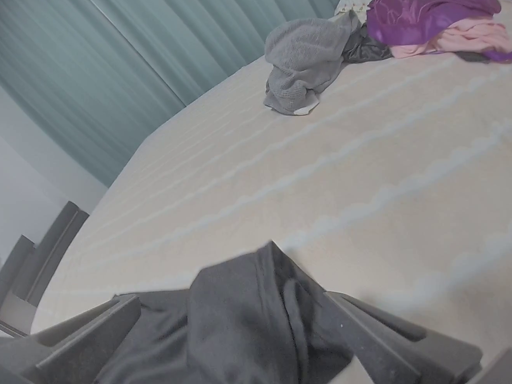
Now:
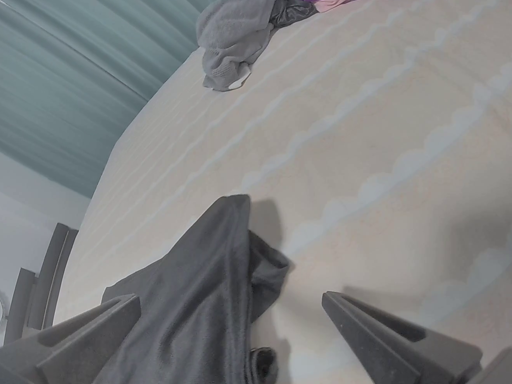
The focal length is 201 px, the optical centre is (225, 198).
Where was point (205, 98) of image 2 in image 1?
[263, 116]
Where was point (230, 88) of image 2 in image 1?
[296, 113]
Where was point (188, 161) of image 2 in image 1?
[238, 181]
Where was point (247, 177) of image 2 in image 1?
[321, 220]
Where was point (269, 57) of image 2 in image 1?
[341, 91]
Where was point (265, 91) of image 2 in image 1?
[341, 127]
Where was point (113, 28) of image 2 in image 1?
[168, 26]
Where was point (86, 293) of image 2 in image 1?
[87, 288]
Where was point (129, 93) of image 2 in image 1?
[168, 94]
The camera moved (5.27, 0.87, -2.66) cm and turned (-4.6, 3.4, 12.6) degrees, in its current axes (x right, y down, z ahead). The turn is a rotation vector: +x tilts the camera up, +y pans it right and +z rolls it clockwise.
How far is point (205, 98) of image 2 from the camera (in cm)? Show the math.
Same point in image 1: (263, 116)
Lens distortion: too large to triangulate
Depth ≈ 39.3 cm
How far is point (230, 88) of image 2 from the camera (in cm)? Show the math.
Same point in image 1: (296, 113)
Lens distortion: too large to triangulate
Depth ≈ 31.8 cm
